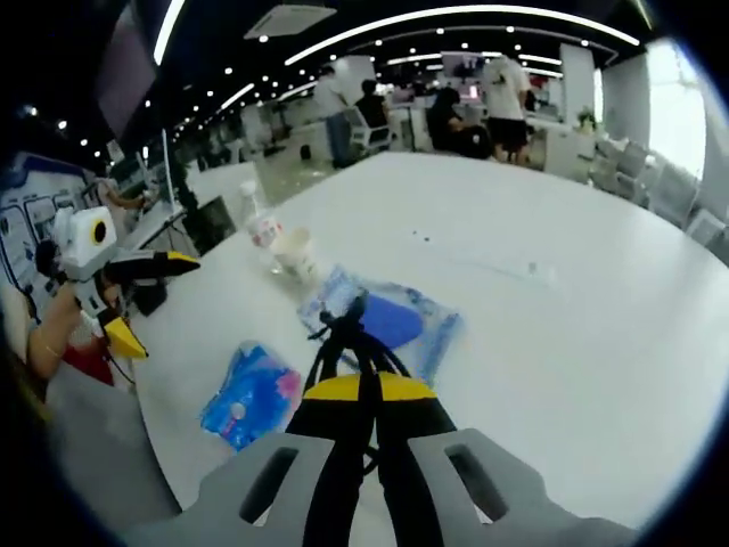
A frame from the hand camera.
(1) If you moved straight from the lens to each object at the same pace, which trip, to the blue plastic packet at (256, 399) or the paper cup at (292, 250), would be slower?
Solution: the paper cup
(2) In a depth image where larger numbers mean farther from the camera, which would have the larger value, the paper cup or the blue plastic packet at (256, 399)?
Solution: the paper cup
